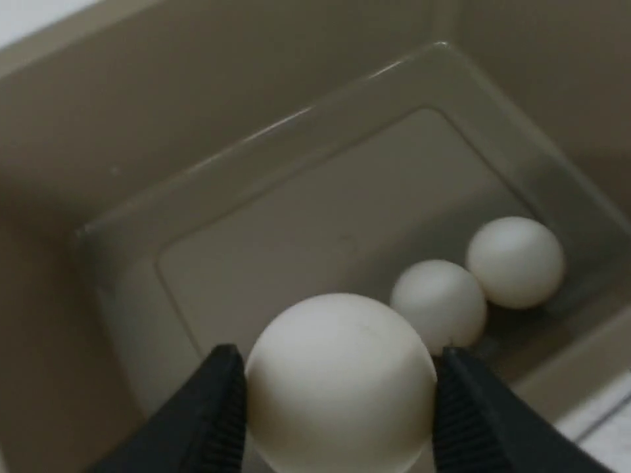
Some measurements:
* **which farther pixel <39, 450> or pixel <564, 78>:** pixel <564, 78>
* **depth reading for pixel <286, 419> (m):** 0.112
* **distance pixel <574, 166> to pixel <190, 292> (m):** 0.203
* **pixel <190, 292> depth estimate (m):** 0.291
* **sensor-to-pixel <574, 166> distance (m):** 0.300
